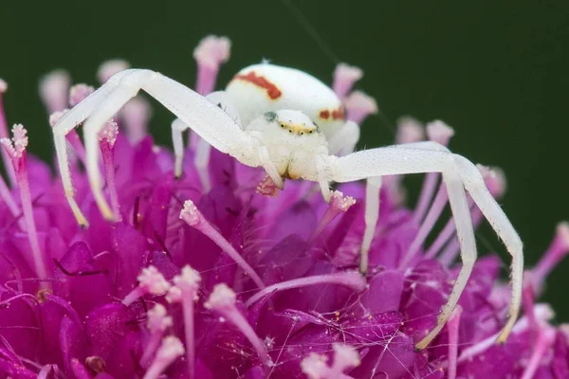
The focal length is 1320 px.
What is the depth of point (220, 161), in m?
0.05
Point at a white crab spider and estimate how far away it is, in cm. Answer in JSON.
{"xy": [296, 151], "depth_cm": 4.8}
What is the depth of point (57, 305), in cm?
4.6
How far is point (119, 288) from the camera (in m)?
0.05
